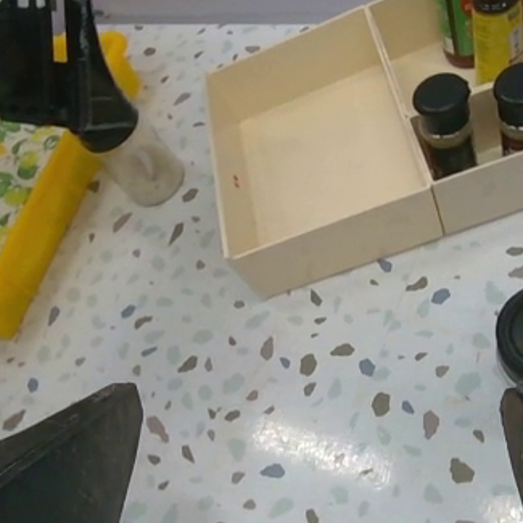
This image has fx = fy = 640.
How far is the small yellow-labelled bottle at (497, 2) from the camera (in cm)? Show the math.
Physical size ≈ 3.4 cm
Opposite edges: (473, 4), (519, 2)
Size in the image = sqrt((519 - 473)^2 + (4 - 2)^2) = 46 px
Depth = focal length * physical size / size in the image = 640 * 3.4 / 46 = 47.3 cm
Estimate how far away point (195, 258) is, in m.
0.604
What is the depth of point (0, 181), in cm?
67.7
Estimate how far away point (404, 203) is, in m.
0.477
